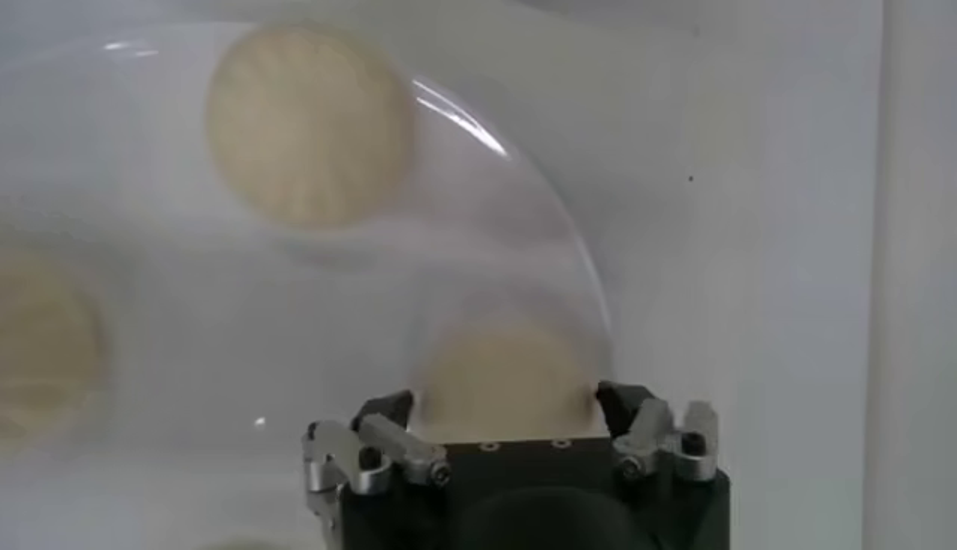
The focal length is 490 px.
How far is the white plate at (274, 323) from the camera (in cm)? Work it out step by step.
Physical size ≈ 22.6 cm
Edge pixels: (84, 286), (597, 286)
Size in the image = 597 - 84 = 513 px
Depth = focal length * physical size / size in the image = 490 * 22.6 / 513 = 21.6 cm
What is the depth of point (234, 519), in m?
0.210
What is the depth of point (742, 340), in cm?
29.9
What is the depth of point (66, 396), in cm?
19.1
